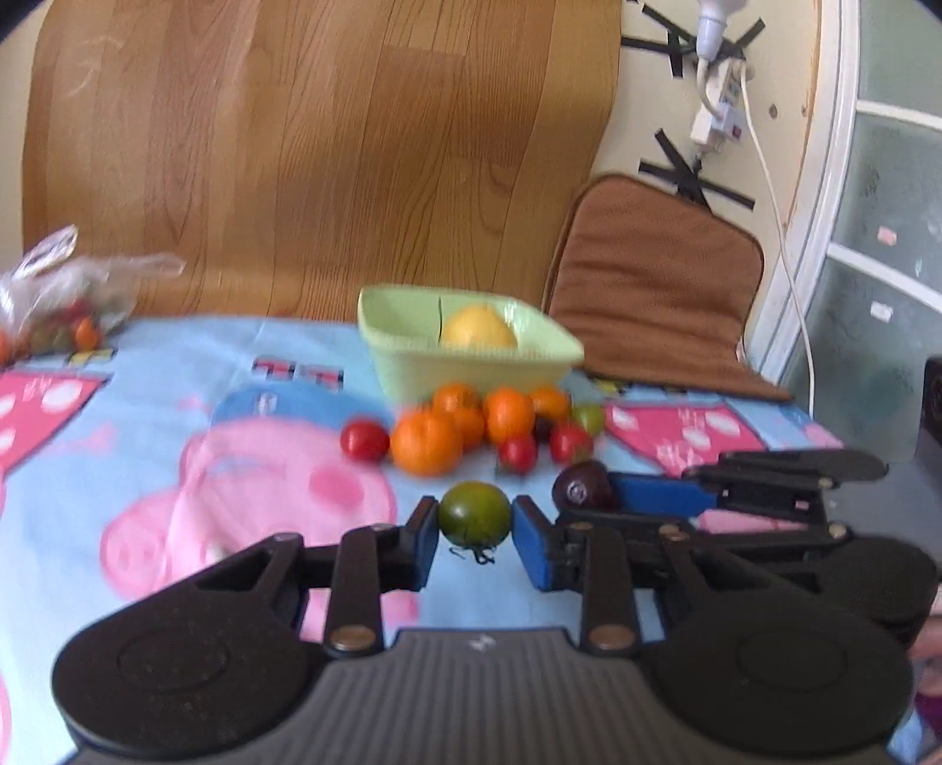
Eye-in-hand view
Input: Which way must the camera pan, right or left, for the blue cartoon cloth @ column 152, row 458 to arrive at the middle of the frame?
Output: left
Input: In which direction, rightward or leftward from the camera, would a sideways sweep of the red tomato @ column 364, row 439 bring it into contact with the green tomato @ column 590, row 418?
Output: rightward
